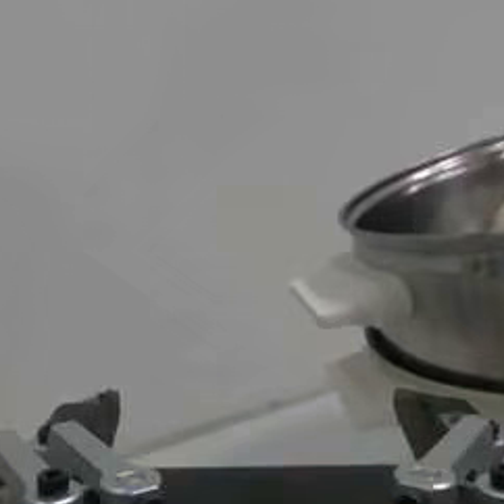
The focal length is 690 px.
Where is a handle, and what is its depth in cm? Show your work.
Location: (353, 294)
Edge pixels: (295, 295), (405, 284)
Span in pixels = sqrt((405 - 295)**2 + (295 - 284)**2) = 111 px
Actual span ~ 5.8 cm
Distance from the camera = focal length * actual span / span in pixels = 690 * 5.8 / 111 = 36.1 cm
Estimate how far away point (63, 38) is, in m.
0.616
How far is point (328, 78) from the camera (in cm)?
64.3
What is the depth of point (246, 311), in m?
0.678
